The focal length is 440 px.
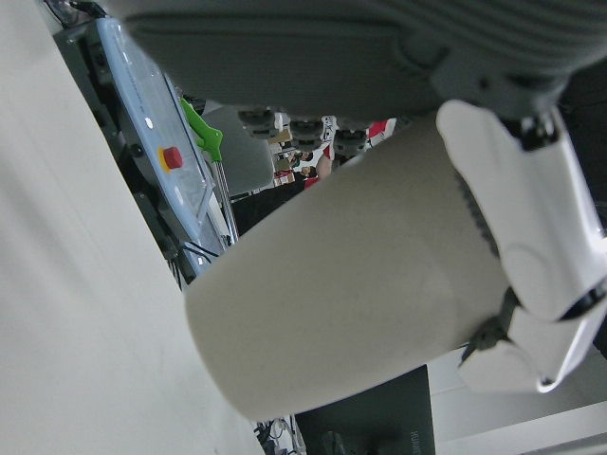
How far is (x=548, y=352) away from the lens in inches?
3.83

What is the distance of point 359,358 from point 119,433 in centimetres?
30.0

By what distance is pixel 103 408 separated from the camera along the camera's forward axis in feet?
1.08

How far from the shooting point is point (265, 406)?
0.445 ft

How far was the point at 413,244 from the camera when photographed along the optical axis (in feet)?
0.37

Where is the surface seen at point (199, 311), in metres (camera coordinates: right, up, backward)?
(-0.033, -0.027, -0.138)

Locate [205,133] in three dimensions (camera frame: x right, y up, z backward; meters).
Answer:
(-0.217, 0.202, -0.955)

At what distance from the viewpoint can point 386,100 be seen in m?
0.09

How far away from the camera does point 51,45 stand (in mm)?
385

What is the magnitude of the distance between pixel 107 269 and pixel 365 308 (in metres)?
0.33

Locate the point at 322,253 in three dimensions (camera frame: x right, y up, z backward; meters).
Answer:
(0.005, -0.008, -0.122)

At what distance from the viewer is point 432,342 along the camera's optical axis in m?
0.12

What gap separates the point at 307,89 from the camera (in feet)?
0.28

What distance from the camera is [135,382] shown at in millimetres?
386

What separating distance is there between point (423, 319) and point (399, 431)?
3.583 feet

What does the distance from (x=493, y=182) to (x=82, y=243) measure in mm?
350

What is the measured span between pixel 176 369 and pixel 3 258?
0.849 ft

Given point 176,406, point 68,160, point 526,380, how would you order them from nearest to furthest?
1. point 526,380
2. point 68,160
3. point 176,406

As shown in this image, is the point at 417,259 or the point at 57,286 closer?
the point at 417,259

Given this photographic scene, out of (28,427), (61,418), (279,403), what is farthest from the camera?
(61,418)

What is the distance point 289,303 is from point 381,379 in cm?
3.6

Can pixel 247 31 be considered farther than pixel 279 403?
No
